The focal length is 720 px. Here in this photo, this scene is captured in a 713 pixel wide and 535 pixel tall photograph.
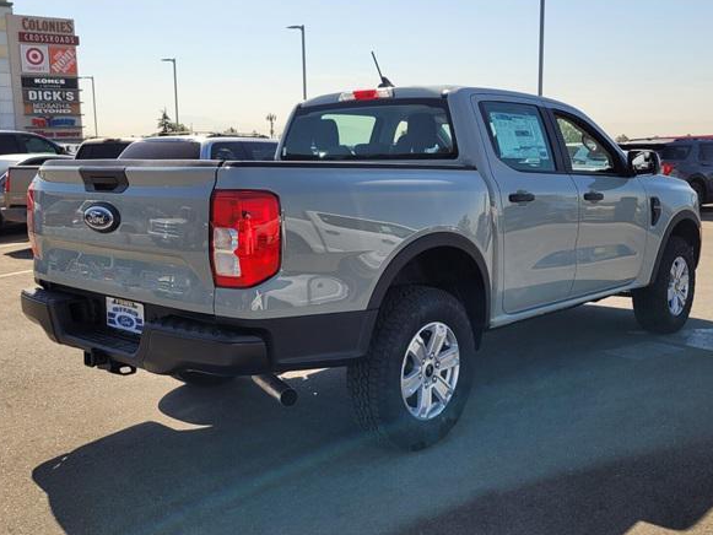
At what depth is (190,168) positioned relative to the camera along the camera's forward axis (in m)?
3.09

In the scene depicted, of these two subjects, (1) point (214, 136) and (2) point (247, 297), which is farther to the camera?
(1) point (214, 136)

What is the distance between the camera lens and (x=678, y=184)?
19.5 ft

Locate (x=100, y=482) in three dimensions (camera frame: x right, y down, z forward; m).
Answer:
(-1.22, 1.02, 3.44)

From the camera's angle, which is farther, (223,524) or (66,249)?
(66,249)

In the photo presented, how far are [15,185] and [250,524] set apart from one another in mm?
9989

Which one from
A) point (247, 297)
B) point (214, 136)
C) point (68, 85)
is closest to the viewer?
point (247, 297)

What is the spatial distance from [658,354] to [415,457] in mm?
2697

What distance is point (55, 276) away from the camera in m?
3.84

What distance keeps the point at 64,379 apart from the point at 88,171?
200 cm

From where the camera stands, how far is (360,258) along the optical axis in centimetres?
328

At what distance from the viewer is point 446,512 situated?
10.2 ft

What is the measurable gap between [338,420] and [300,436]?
0.30 metres

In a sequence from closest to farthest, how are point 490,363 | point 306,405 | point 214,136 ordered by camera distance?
point 306,405 < point 490,363 < point 214,136

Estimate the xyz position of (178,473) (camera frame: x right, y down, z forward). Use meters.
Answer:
(-0.87, 1.01, 3.55)

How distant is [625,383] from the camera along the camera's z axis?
15.7 ft

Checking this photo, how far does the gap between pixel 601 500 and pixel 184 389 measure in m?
2.75

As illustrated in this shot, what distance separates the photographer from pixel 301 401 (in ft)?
15.0

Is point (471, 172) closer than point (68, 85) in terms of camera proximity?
Yes

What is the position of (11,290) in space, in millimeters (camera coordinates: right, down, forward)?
(-3779, 248, 7906)

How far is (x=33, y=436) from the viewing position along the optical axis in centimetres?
400

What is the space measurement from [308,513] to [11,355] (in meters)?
3.41

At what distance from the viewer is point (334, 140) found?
4863 millimetres
